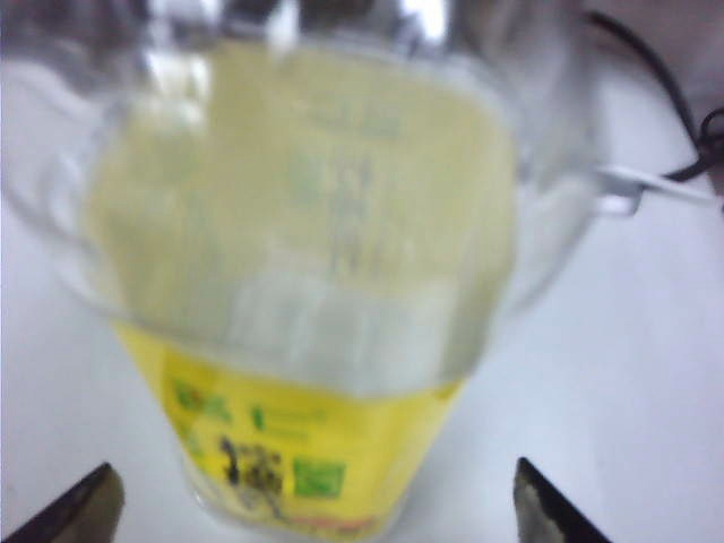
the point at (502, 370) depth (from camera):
17.7 centimetres
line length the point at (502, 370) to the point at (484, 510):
4.7 centimetres
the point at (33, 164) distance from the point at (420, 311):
17.1 centimetres
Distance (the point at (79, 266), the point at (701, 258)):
24.7 centimetres
